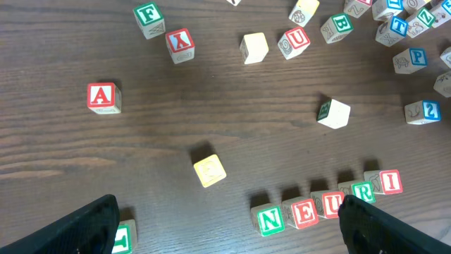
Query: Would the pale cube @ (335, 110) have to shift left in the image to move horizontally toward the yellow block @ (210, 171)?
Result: yes
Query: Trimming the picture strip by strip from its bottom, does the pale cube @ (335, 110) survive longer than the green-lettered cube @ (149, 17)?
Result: no
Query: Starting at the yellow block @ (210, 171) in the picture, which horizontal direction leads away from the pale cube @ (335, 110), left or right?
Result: left
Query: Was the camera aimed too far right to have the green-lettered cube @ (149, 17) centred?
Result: yes
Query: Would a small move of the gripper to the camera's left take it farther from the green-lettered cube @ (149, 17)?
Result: no
